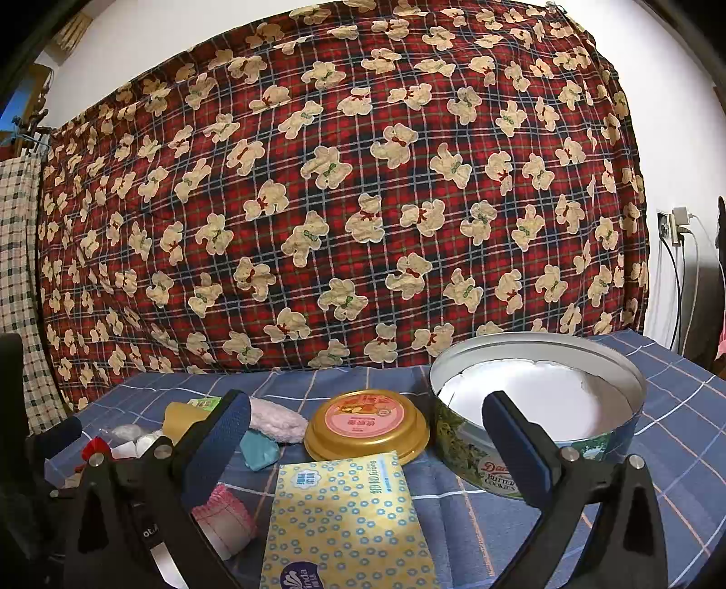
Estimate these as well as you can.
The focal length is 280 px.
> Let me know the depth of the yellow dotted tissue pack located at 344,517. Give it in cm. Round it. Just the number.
13
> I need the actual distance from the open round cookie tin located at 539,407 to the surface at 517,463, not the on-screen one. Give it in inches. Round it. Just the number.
11
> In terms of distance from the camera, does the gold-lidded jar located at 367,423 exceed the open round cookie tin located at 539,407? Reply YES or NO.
NO.
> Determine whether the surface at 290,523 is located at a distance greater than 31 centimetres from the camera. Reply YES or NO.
NO.
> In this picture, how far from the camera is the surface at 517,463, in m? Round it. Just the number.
0.07
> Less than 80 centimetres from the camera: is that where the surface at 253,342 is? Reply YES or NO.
YES.
